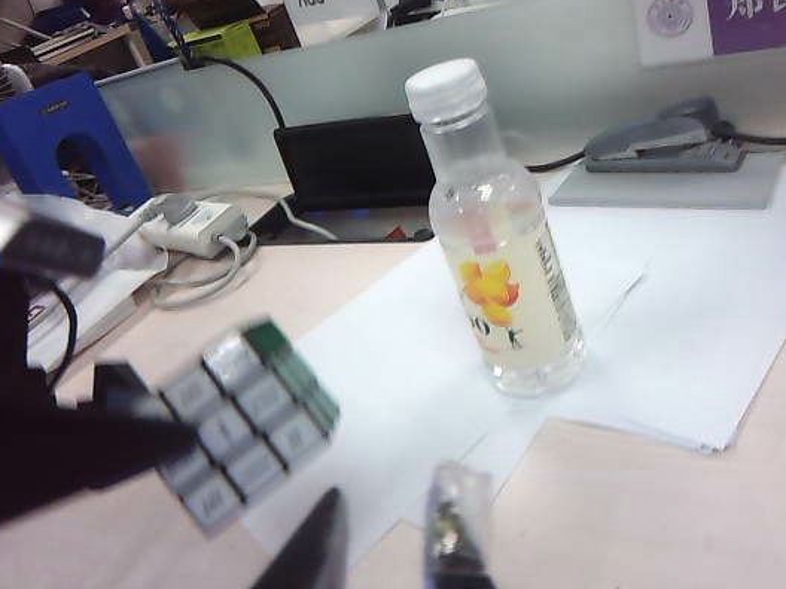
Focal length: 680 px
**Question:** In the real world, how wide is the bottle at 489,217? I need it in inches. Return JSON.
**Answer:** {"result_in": 2.3}

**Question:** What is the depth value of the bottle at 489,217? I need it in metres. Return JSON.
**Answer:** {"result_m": 0.357}

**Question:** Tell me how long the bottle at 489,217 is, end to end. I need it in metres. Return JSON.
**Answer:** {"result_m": 0.201}

